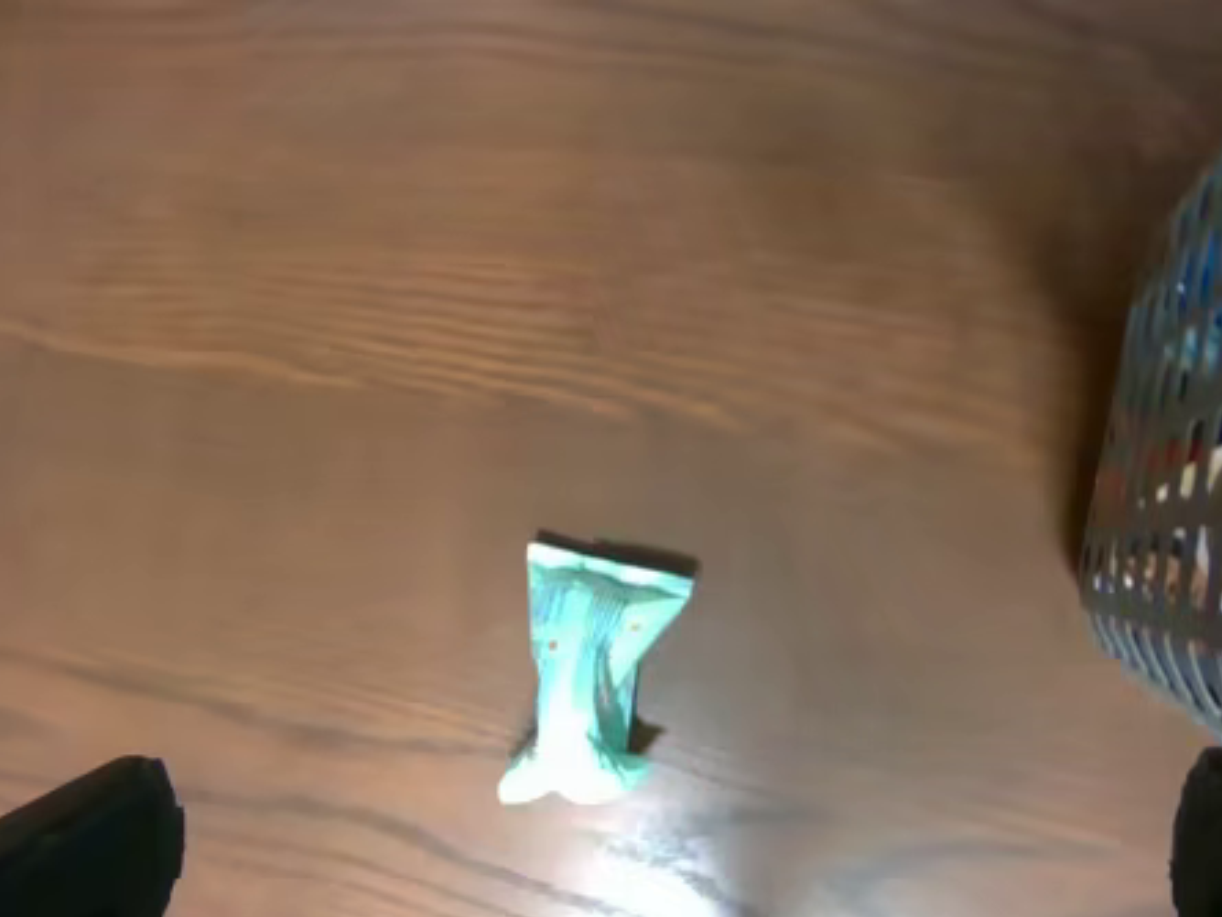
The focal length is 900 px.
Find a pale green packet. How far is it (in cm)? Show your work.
Position in the image: (608, 602)
Endpoints: (580, 804), (610, 561)
Apparent span = √((610 - 580)² + (804 - 561)²) = 245 px
Real span ≈ 12.0 cm
Depth = focal length × real span / apparent span = 900 × 12.0 / 245 = 44.1 cm
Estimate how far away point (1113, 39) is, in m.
0.445
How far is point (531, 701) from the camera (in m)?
0.479
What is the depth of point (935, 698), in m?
0.437
